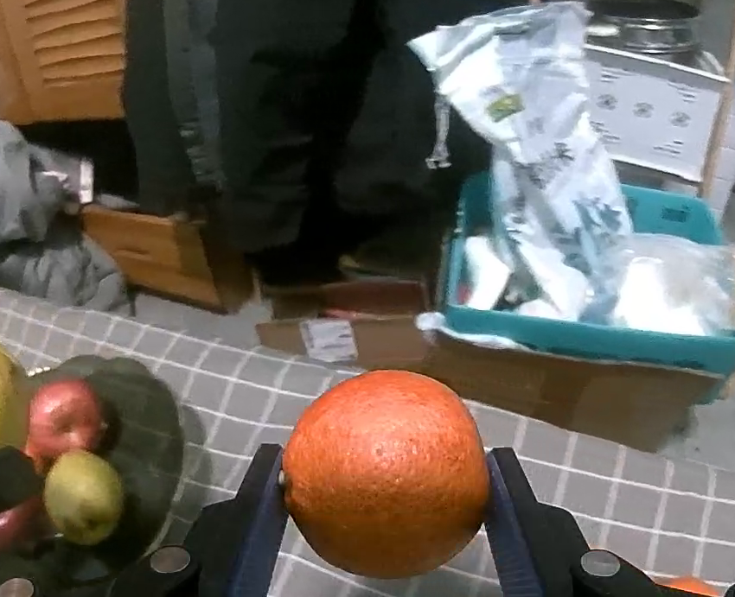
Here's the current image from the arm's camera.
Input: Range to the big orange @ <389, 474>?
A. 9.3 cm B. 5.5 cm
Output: A
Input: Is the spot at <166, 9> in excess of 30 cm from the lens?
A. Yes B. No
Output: A
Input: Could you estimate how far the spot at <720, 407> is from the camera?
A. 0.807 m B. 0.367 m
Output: A
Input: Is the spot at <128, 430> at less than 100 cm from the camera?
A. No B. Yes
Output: B
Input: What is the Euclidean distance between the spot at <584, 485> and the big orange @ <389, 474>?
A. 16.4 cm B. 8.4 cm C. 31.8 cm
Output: C
